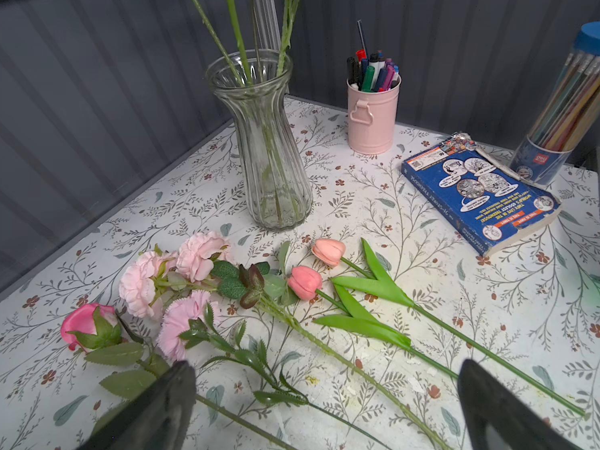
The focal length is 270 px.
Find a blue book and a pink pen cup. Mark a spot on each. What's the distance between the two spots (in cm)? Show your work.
Blue book: at (496, 207), depth ≈ 38.8 cm
Pink pen cup: at (370, 106), depth ≈ 45.5 cm
Offset in the image plane ≈ 23.4 cm
Depth offset = 45.5 − 38.8 = 6.7 cm
Total distance = √(offset in the image plane² + depth offset²) = √(23.4² + 6.7²) = 24.3 cm
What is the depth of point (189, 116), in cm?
58.0
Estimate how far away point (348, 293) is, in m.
0.338
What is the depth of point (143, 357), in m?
0.323
